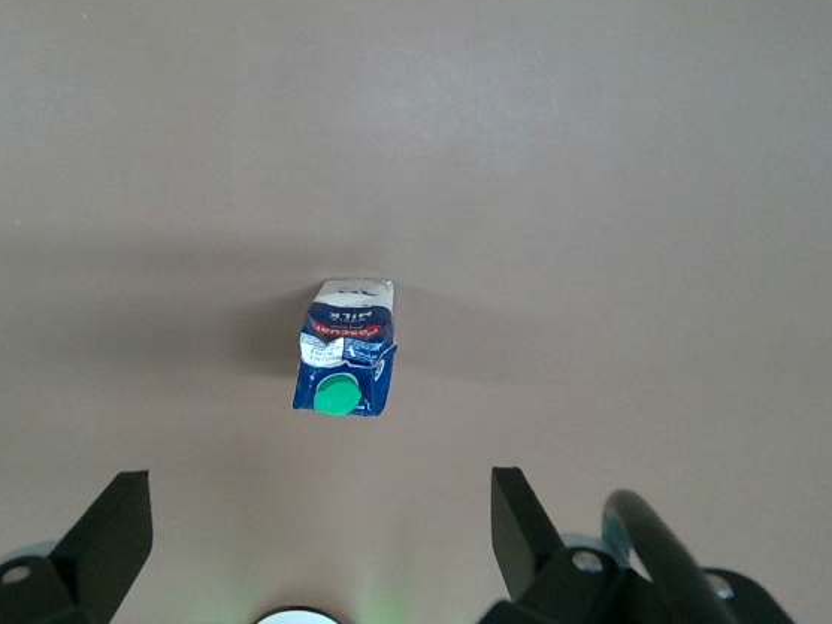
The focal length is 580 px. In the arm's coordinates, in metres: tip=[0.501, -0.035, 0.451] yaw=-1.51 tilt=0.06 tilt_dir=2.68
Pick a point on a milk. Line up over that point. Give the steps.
Milk: at (351, 354)
Going straight down, the gripper lands at: (356, 253)
Gap right in the picture ≈ 0.000 m
Gap up in the picture ≈ -0.047 m
Picture right, in the arm's axes = (cos(yaw), sin(yaw)) = (cos(-1.51), sin(-1.51)) = (0.061, -0.998)
Picture up, in the arm's axes = (-sin(yaw), cos(yaw)) = (0.998, 0.061)
Move = gap right × picture right + gap up × picture up = 0.000 × (0.061, -0.998) + (-0.047) × (0.998, 0.061) = (-0.047, -0.003) m
New position = tip + move = (0.501, -0.035) + (-0.047, -0.003) = (0.454, -0.038) m
Length of the move = √((-0.047)² + (-0.003)²) = 0.047 m
Lined up to begin with (within 0.02 m)? 0.047 ≥ 0.02, so no
